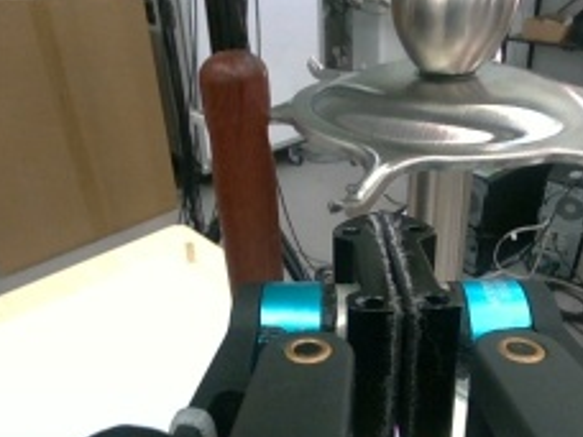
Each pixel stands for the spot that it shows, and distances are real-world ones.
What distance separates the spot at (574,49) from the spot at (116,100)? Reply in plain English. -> About 2.40 m apart.
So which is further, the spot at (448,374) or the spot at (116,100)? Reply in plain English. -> It's the spot at (116,100).
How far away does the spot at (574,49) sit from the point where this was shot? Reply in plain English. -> About 2.97 m.
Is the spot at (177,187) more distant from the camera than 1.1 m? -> Yes
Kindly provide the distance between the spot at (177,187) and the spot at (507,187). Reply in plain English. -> Looks like 1.43 m.
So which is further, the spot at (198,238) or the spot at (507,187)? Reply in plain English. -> That's the spot at (507,187).
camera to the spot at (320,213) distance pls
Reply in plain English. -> 2.38 m, roughly.
